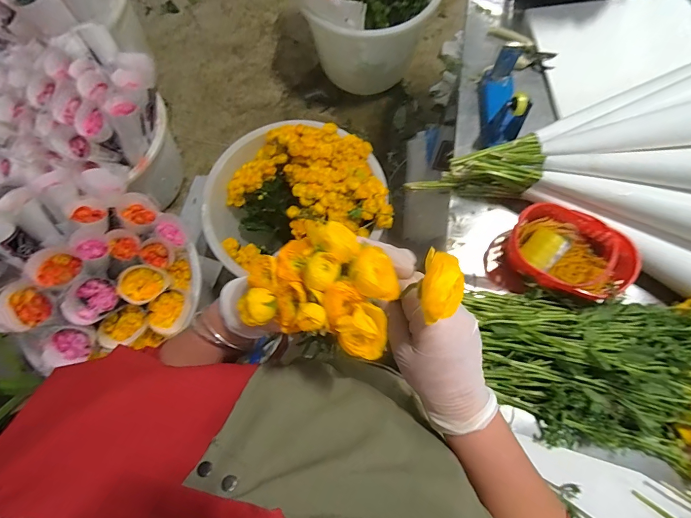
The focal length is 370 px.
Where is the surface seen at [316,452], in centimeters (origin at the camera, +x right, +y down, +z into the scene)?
(-2.1, 13.7, 25.8)

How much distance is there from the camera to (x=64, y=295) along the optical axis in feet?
2.942

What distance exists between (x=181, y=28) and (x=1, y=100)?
116.0 cm

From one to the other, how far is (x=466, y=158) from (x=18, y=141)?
1386mm

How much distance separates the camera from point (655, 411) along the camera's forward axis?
23.74 inches

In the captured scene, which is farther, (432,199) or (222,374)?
(432,199)

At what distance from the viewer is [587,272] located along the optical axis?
2.204 ft

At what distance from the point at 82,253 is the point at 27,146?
0.458 metres

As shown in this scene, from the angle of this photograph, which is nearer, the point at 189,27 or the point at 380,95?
the point at 380,95

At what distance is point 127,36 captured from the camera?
1404mm

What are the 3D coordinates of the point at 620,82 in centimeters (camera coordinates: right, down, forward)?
(60.3, -38.9, 82.3)

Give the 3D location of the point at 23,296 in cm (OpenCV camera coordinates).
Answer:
(-83.7, 9.9, 93.3)

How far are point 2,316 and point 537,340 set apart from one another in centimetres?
133.5

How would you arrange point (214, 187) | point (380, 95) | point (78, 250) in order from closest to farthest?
point (78, 250), point (214, 187), point (380, 95)

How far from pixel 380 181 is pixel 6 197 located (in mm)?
1071

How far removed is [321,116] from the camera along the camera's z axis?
70.87 inches

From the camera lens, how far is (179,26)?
2.005 m

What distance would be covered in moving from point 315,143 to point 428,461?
105.6 centimetres

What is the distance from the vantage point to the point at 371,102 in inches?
70.44

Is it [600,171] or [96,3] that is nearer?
[600,171]

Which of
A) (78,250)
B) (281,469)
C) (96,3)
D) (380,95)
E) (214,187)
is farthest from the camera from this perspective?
(380,95)

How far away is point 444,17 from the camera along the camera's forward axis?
79.22 inches

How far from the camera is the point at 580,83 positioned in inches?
33.08
